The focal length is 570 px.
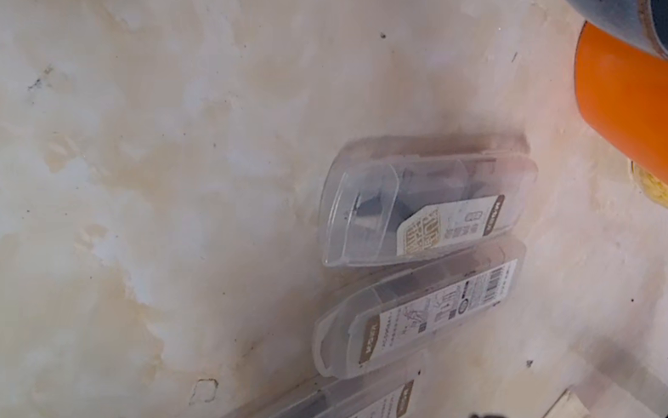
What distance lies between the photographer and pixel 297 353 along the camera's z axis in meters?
0.266

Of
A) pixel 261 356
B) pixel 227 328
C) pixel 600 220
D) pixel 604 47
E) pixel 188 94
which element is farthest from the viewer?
pixel 600 220

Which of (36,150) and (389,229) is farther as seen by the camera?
(389,229)

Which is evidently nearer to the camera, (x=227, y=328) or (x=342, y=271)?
(x=227, y=328)

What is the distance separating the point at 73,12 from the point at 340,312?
160 millimetres

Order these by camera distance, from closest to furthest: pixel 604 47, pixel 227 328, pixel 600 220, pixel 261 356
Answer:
pixel 227 328 < pixel 261 356 < pixel 604 47 < pixel 600 220

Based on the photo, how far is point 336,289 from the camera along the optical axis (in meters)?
0.262

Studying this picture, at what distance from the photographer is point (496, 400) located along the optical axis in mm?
453

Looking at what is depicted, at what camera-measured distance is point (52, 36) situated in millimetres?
136

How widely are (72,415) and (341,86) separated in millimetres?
142

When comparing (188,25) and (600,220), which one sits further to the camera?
(600,220)

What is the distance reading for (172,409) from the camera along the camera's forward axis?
9.04 inches

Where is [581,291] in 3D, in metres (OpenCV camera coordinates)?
(0.190, 0.056, 0.467)

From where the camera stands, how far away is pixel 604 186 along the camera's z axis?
1.328ft

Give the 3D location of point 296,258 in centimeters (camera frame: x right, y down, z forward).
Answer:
(-1.6, 1.7, 23.5)

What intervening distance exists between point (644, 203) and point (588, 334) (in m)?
0.120

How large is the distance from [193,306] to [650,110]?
222mm

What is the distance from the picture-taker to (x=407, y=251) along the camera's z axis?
9.87 inches

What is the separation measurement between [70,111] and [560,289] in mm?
378

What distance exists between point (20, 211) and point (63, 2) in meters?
0.056

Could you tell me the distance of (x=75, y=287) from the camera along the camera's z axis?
175 millimetres

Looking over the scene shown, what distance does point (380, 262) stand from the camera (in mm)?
247

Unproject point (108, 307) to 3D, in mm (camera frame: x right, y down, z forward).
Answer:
(-74, 29, 187)
